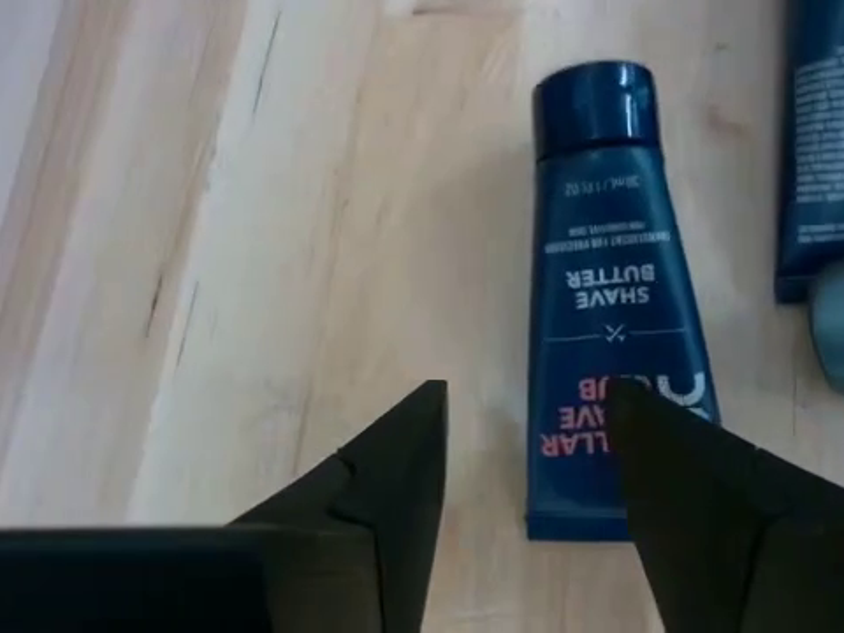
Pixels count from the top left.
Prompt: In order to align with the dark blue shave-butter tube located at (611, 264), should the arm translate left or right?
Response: right

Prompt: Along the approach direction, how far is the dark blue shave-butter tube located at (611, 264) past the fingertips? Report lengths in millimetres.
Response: 18

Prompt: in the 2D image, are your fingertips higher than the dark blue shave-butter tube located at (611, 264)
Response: no

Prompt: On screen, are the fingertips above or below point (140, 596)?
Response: above

